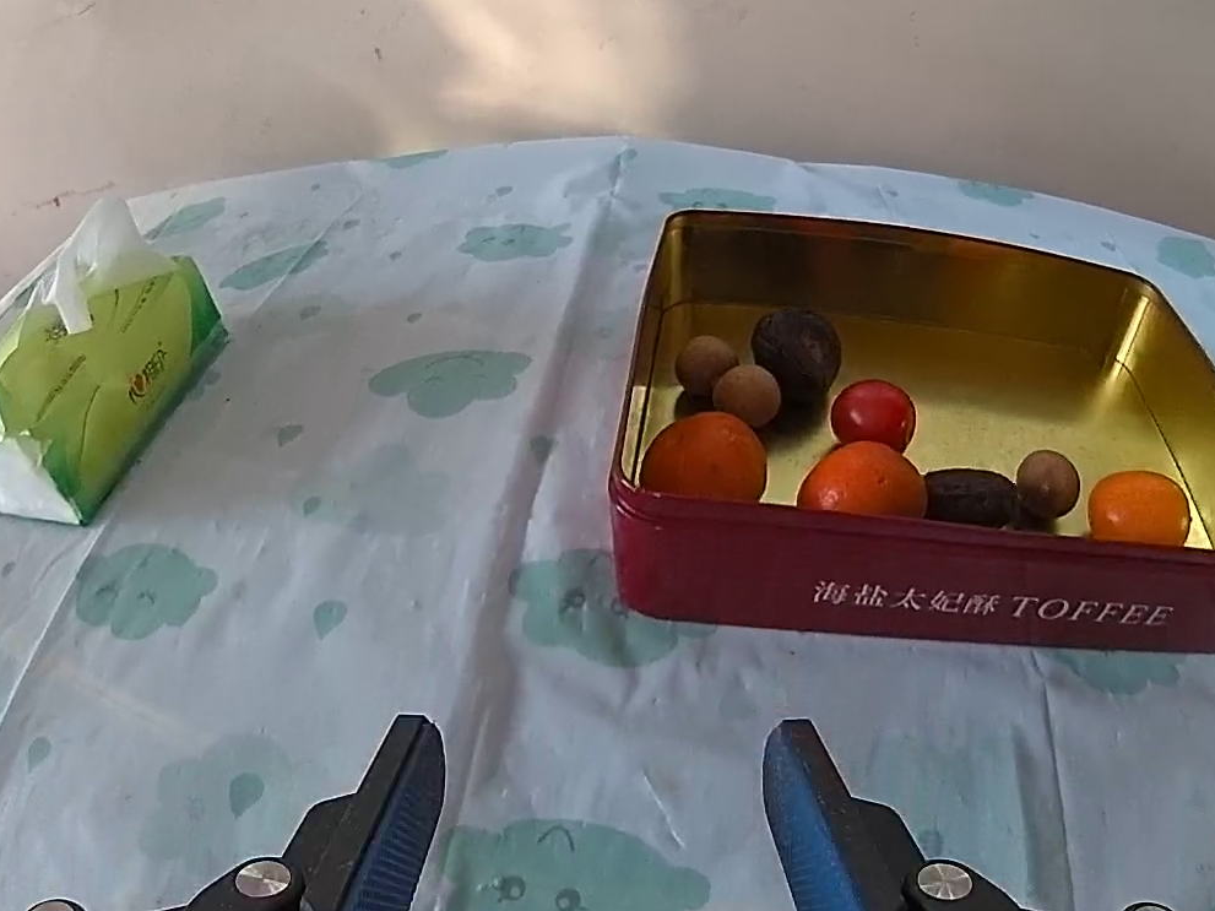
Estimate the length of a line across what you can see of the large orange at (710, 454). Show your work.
Real span: about 3.7 cm
Endpoints: (649, 447), (766, 461)
Span in pixels = sqrt((766 - 649)^2 + (461 - 447)^2) = 118 px
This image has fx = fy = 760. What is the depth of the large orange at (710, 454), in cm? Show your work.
Distance from the camera = focal length * real span / span in pixels = 760 * 3.7 / 118 = 23.8 cm
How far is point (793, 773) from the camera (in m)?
0.103
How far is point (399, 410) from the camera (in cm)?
30.0
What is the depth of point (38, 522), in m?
0.273
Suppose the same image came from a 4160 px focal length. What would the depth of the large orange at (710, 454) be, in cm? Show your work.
Distance from the camera = focal length * real span / span in pixels = 4160 * 3.7 / 118 = 130.4 cm
